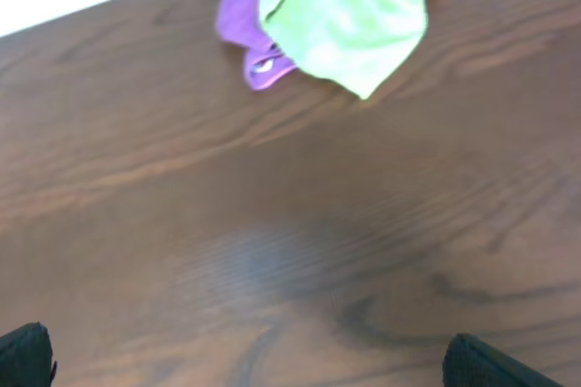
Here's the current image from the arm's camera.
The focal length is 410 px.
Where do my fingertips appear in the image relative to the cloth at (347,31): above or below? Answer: below
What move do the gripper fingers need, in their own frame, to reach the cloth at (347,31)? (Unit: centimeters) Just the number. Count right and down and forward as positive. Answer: (10.4, -6.7, 39.2)
